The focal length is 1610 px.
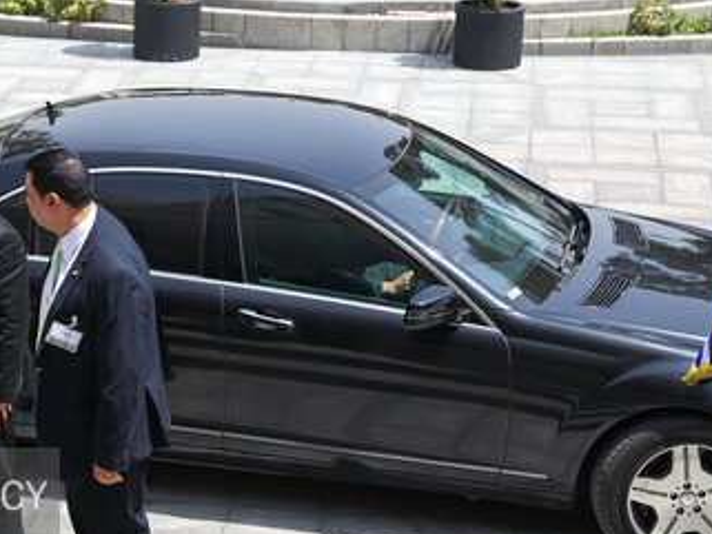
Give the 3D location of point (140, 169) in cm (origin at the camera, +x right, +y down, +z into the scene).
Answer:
(-96, -44, 717)

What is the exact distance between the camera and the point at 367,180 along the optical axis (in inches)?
282

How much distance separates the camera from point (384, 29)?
15583mm

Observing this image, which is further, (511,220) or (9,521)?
(511,220)

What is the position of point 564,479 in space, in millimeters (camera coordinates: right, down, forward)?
(873, 894, 6850)

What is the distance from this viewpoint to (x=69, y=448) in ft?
18.9

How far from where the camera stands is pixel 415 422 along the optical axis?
22.6 ft

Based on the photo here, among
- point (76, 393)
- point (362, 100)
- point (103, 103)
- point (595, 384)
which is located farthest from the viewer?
point (362, 100)

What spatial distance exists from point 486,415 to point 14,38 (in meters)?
10.3

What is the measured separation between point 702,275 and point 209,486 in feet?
8.14

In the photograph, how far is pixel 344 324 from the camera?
268 inches

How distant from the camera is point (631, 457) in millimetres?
6703

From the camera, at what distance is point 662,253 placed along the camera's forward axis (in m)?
7.78

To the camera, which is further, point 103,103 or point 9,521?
point 103,103

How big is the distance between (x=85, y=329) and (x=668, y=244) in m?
3.42

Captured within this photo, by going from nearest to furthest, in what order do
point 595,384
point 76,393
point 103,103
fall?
1. point 76,393
2. point 595,384
3. point 103,103

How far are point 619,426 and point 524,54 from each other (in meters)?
9.37

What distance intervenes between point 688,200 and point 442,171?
4.42 metres

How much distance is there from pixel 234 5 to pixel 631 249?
9.16 m

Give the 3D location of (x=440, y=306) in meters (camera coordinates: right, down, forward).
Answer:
(0.35, 0.16, 6.68)

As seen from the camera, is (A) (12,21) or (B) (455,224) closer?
(B) (455,224)

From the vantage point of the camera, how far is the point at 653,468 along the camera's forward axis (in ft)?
22.2

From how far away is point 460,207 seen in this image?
744cm
